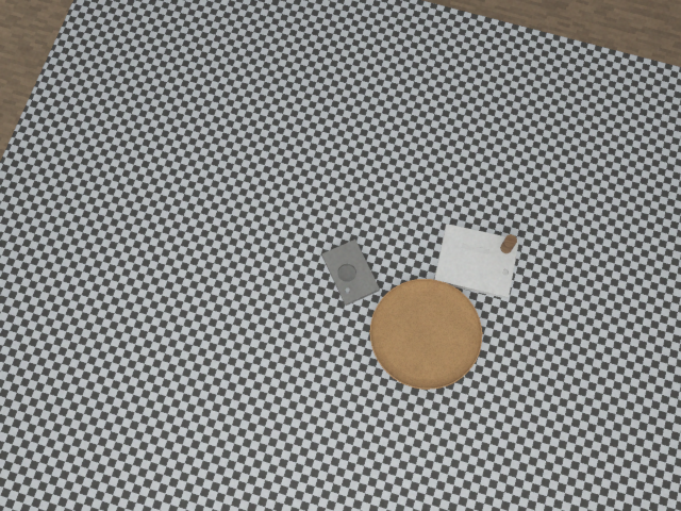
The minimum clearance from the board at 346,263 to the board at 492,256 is 7.6 centimetres.
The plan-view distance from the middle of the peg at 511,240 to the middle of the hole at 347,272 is 22.3 centimetres.
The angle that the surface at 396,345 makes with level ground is 0 degrees.
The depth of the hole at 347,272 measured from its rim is 0.8 centimetres.
